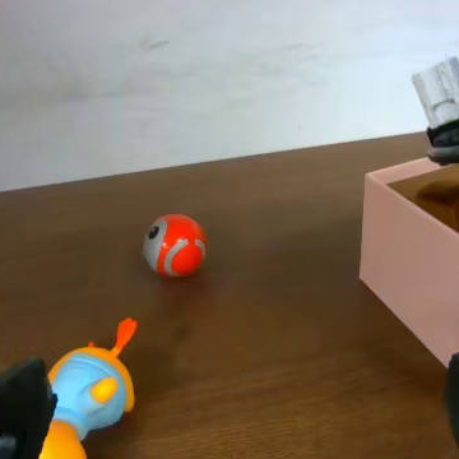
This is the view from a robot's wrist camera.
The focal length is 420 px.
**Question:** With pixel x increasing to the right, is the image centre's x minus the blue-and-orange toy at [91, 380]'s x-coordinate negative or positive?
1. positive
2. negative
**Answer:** 1

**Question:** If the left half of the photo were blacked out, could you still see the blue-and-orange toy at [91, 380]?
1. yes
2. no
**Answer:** 2

